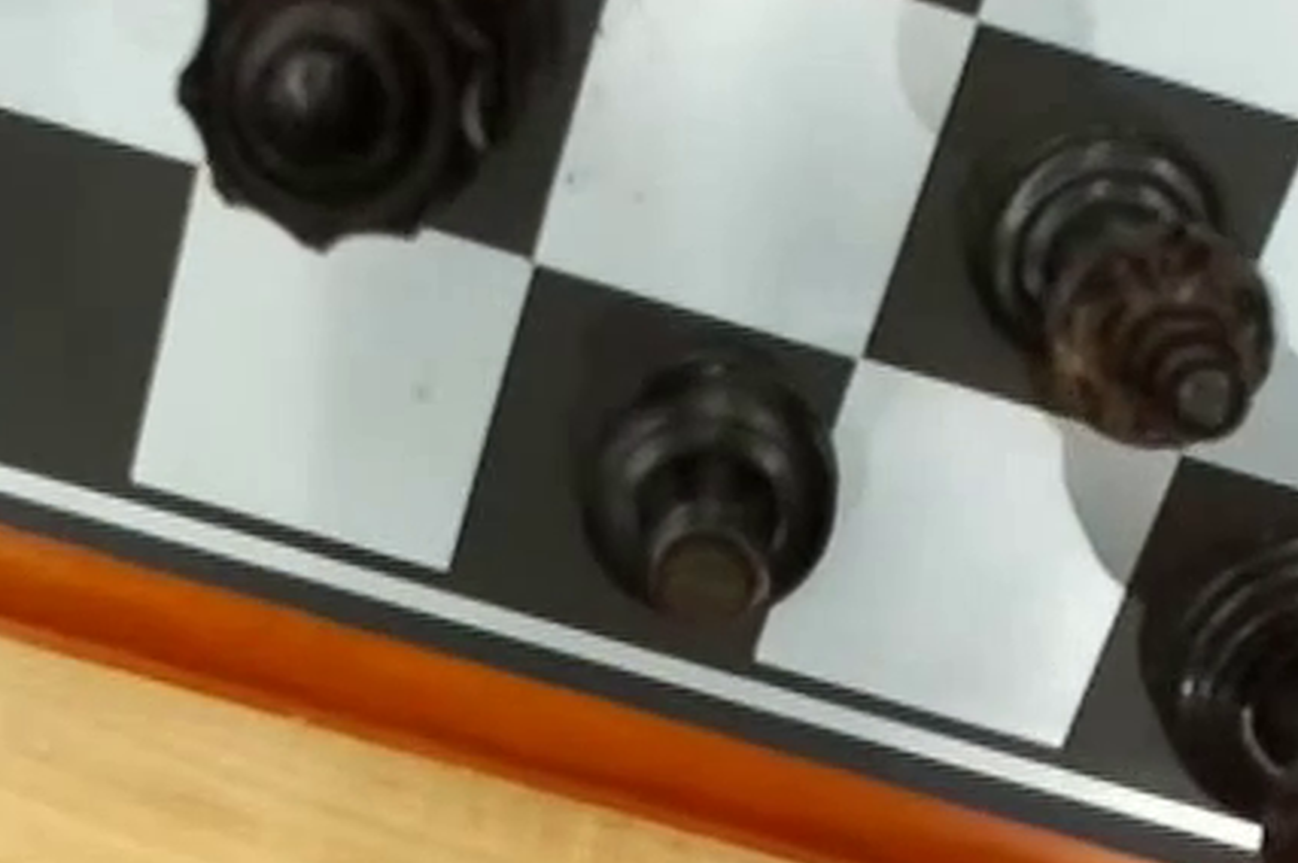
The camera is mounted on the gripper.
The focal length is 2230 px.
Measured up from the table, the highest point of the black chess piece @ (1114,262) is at 85 millimetres.
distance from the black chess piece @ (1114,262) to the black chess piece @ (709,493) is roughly 55 millimetres
